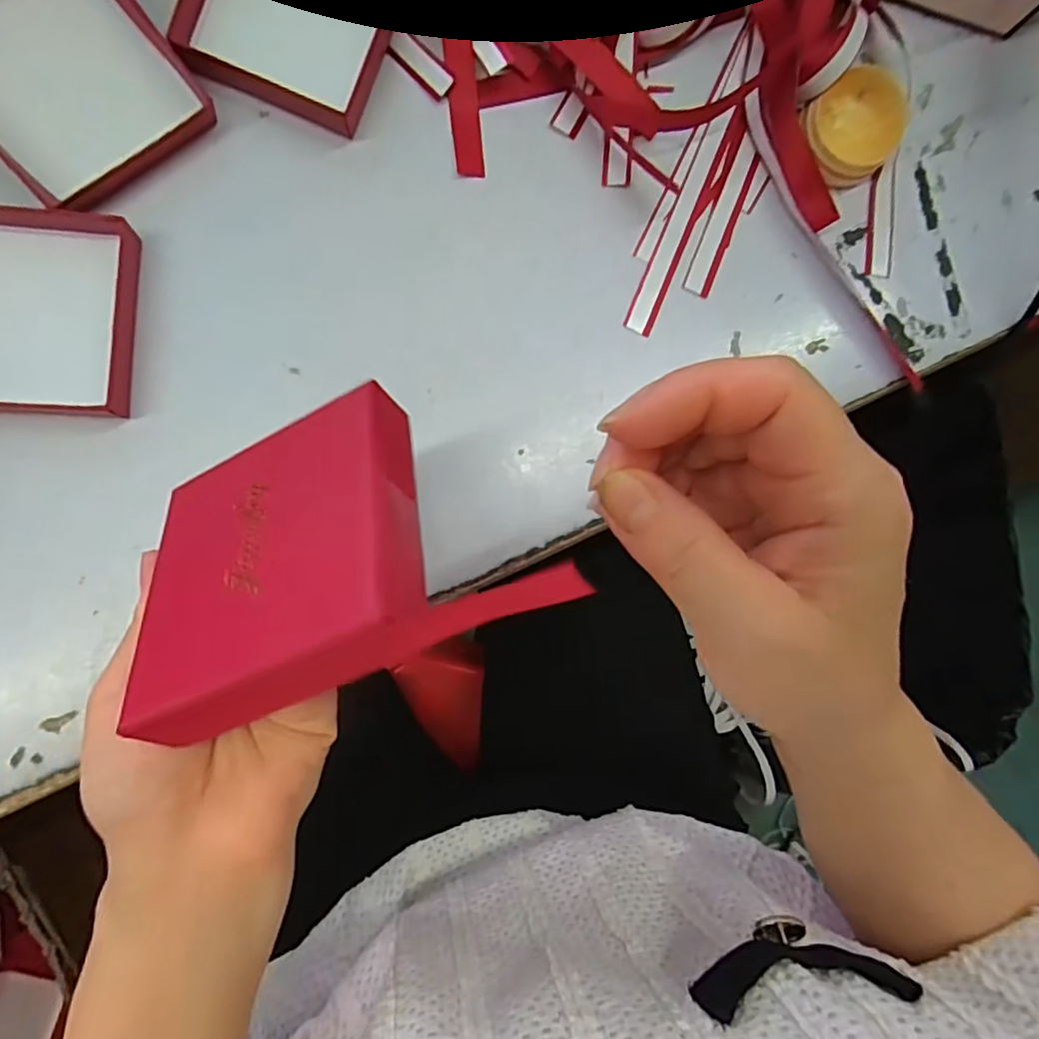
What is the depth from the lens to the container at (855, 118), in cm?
34.0
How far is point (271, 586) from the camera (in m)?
0.168
